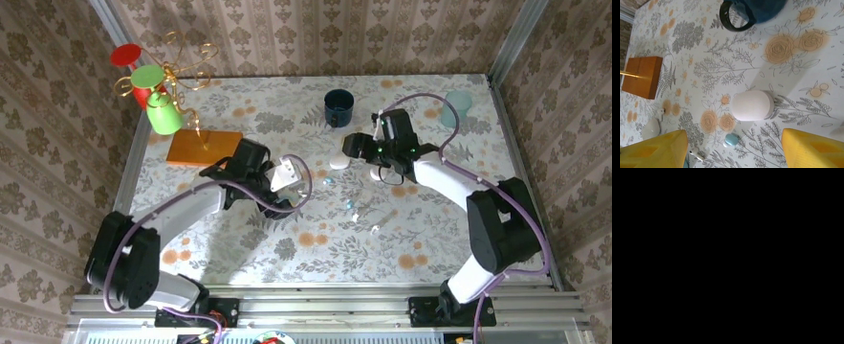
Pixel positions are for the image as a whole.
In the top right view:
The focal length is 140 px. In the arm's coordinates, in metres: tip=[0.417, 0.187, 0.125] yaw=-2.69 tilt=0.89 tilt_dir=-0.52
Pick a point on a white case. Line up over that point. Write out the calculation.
White case: at (753, 105)
Where the gripper would land: (781, 127)
Offset right in the image ≈ -0.025 m
Offset up in the image ≈ 0.028 m
Image right, in the arm's axes = (cos(yaw), sin(yaw)) = (cos(-2.69), sin(-2.69)) = (-0.900, -0.436)
Image up, in the arm's axes = (-sin(yaw), cos(yaw)) = (0.436, -0.900)
Move = offset right · image right + offset up · image up = -0.025 · (-0.900, -0.436) + 0.028 · (0.436, -0.900) = (0.035, -0.014) m
Goal = tip + move = (0.417, 0.187) + (0.035, -0.014) = (0.452, 0.173) m
Distance to move = √(0.035² + (-0.014)²) = 0.038 m
Lined up before moving (within 0.02 m)? 0.038 ≥ 0.02, so no
